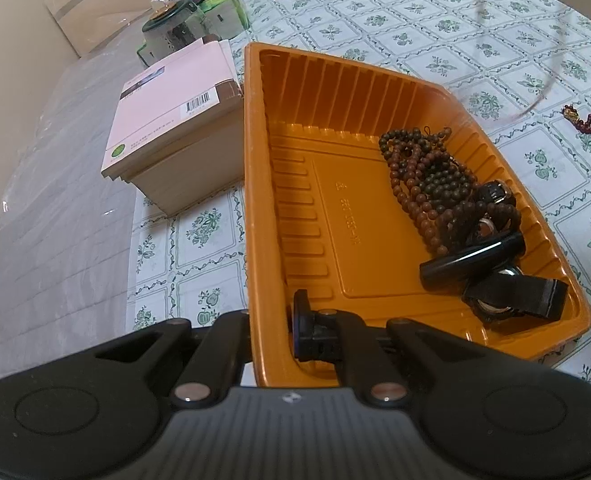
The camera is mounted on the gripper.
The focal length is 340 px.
Tell me which of point (316,240) and point (364,92) is more distant from the lens.
point (364,92)
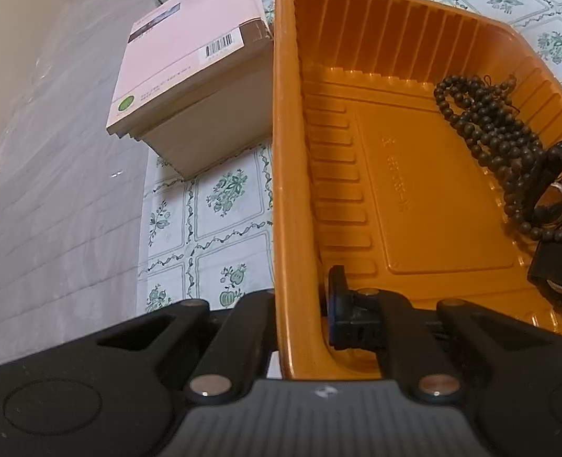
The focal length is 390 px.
Tell me which of point (266,76) and point (294,26) is more distant from the lens.
point (266,76)
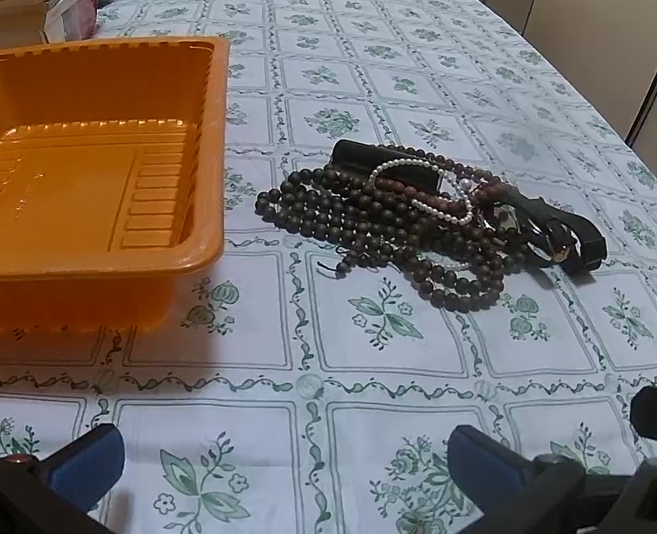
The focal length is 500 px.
Tell me which of point (586,41) and point (287,159) is more distant from the lens.
point (586,41)
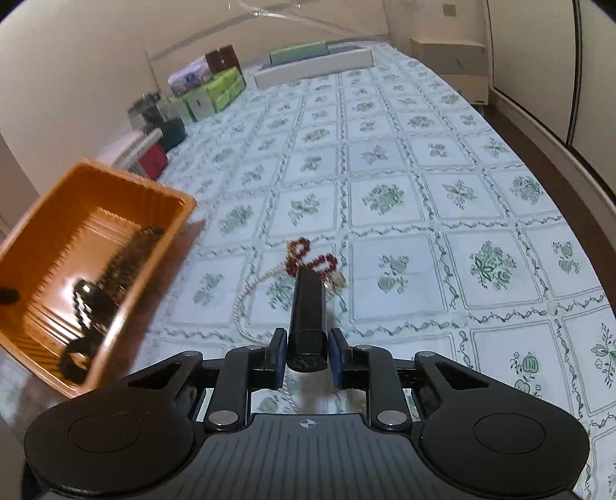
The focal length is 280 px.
Tell me which of point (175,100) and point (501,205) is more distant from the lens.
point (175,100)
